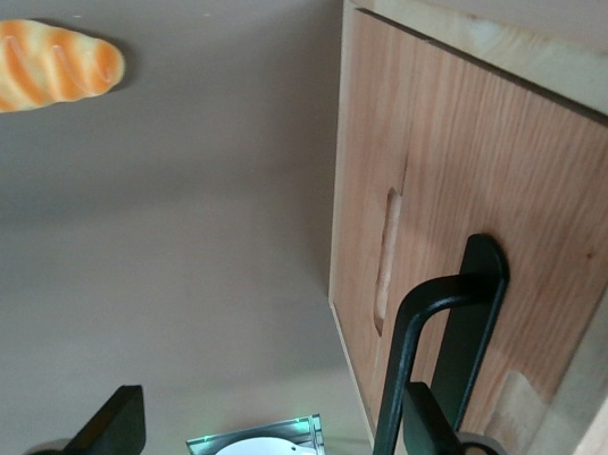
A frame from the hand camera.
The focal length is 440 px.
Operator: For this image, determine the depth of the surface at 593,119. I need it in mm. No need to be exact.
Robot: Somewhere near 123 millimetres.
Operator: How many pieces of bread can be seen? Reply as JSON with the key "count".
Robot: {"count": 1}
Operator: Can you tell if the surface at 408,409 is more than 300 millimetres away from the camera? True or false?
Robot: False
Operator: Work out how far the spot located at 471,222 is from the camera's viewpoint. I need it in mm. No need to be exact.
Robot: Looks like 192 millimetres.
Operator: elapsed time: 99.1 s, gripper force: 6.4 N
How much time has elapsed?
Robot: 99.1 s
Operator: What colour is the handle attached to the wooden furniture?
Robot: The handle is black.
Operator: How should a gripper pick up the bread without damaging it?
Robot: Grip it gently around its middle.
